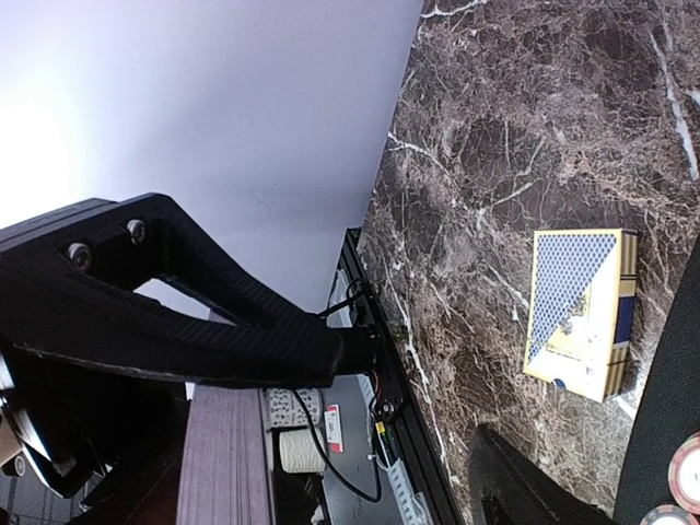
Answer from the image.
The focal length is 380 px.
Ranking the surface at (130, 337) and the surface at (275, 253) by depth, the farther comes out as the surface at (275, 253).
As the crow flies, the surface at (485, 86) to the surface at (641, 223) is eighteen centimetres.
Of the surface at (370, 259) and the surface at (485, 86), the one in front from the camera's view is the surface at (485, 86).
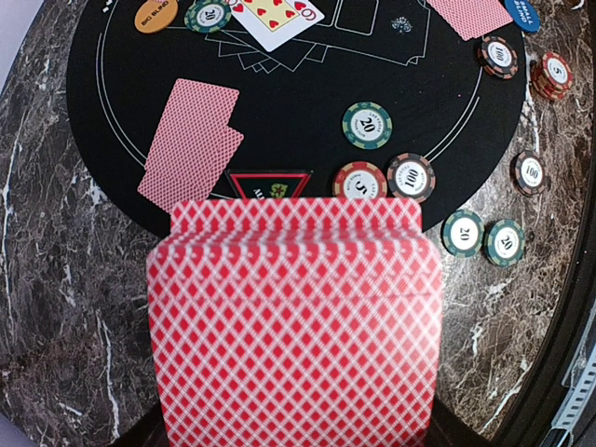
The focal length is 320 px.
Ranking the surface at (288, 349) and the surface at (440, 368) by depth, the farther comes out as the surface at (440, 368).
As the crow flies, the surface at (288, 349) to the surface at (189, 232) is three centimetres.
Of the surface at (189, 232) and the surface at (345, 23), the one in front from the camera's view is the surface at (189, 232).
